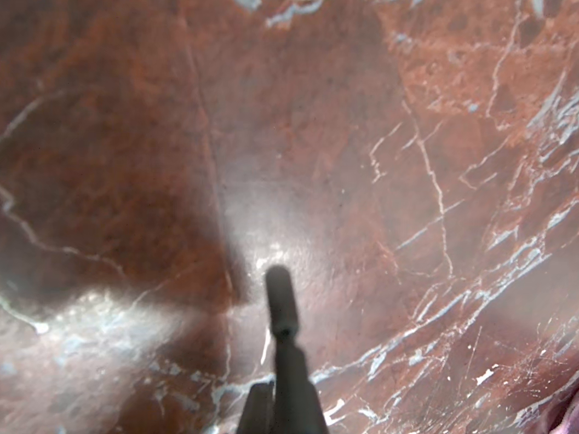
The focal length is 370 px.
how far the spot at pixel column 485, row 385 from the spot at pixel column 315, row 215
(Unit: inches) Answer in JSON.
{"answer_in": 6.8}
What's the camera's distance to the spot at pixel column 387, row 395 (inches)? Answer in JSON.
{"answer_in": 6.6}
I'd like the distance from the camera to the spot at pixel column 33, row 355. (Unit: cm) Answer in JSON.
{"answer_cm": 8.5}
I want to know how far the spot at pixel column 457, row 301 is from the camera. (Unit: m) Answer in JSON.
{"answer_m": 0.158}
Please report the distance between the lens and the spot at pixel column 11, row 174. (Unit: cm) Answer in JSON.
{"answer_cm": 6.7}
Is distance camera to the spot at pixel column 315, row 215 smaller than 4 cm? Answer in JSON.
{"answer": false}
